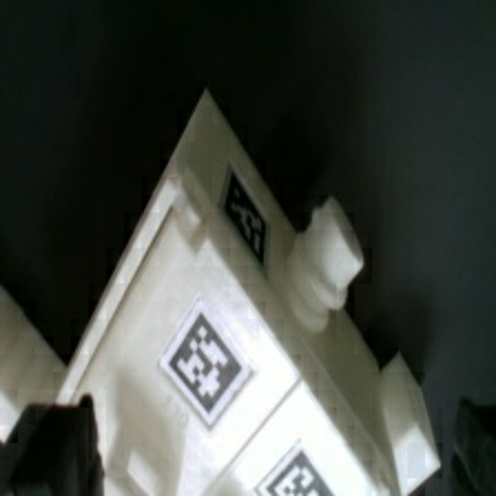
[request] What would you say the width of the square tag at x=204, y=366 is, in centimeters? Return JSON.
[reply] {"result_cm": 2.5}
